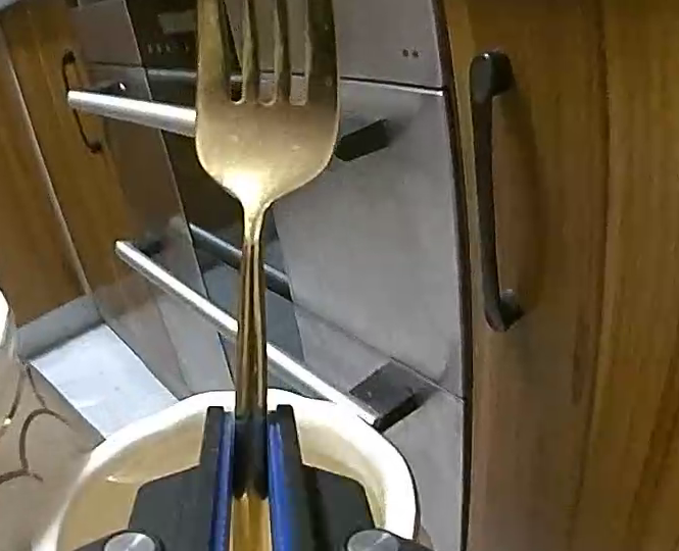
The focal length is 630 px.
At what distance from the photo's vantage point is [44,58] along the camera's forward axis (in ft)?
3.466

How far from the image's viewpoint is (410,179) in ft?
1.210

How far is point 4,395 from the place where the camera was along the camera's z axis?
0.120m

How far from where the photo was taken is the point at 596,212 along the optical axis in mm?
275

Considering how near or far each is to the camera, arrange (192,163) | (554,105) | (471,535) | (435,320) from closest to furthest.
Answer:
(554,105) → (435,320) → (471,535) → (192,163)

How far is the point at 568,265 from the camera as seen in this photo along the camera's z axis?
11.97 inches

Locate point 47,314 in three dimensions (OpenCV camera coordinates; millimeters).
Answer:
(-642, 88, 1281)

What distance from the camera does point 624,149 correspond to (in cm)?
25.0

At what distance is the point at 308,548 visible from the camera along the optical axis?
82 millimetres

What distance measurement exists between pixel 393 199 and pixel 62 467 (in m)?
0.291

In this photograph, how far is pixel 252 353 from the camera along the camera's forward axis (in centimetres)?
12.8

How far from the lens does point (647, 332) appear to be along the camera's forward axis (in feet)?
0.912

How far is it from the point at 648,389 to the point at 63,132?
114.6 centimetres

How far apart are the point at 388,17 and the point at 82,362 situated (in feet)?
3.797

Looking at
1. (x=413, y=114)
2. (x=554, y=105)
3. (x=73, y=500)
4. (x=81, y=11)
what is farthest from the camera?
(x=81, y=11)

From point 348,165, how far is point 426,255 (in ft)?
0.259

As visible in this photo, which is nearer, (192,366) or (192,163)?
(192,163)

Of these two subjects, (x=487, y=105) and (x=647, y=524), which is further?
(x=647, y=524)

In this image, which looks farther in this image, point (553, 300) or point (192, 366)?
point (192, 366)

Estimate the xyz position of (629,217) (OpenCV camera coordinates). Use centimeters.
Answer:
(13.2, -2.5, 26.2)

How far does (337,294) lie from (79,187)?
2.895 ft

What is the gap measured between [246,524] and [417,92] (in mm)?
271

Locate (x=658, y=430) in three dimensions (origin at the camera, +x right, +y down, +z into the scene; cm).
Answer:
(17.0, 7.9, 29.3)
